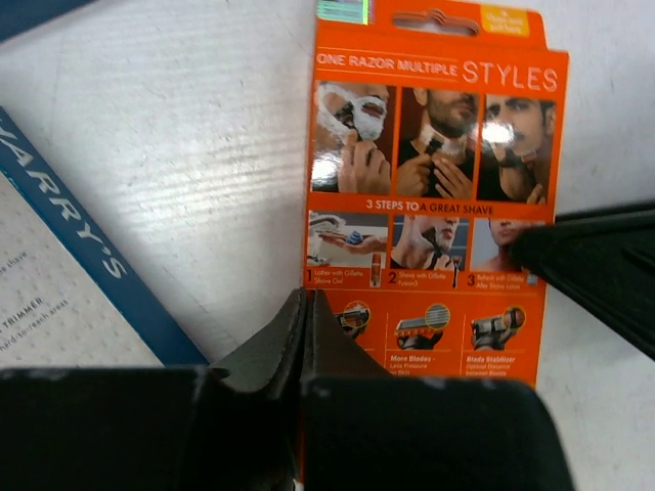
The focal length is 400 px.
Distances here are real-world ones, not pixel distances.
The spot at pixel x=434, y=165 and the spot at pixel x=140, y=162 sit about 115 millimeters from each other.
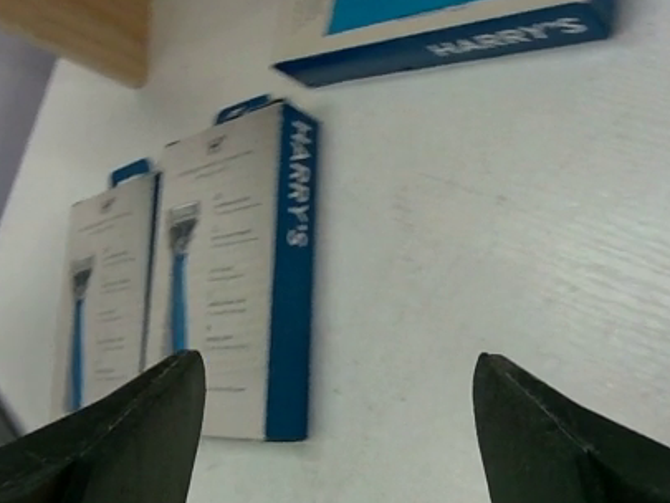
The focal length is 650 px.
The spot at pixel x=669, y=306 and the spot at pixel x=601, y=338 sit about 29 millimeters from each other.
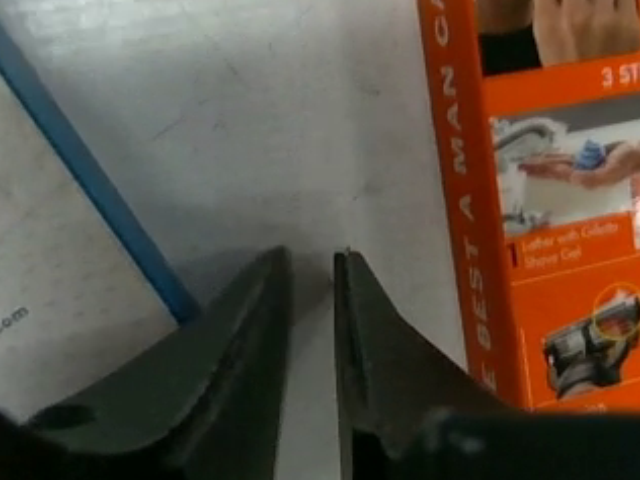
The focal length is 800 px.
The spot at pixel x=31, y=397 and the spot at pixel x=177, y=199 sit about 47 millimeters from each other.
